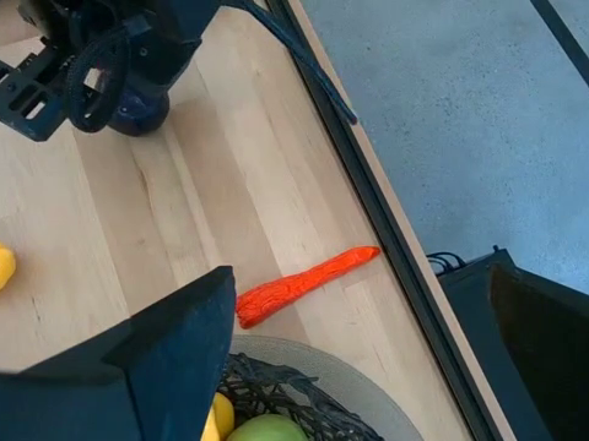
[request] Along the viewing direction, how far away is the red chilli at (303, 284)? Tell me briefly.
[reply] Maybe 14.2in.
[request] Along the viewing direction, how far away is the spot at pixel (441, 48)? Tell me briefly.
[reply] Maybe 54.1in.
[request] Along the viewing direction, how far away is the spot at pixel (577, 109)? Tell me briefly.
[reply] Maybe 52.0in.
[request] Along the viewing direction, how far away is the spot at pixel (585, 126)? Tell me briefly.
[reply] Maybe 51.3in.
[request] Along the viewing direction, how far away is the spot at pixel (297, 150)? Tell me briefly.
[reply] Maybe 16.3in.
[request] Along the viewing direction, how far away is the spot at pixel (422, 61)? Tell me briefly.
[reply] Maybe 53.5in.
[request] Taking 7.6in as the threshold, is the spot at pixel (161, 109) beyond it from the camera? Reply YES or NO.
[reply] YES.
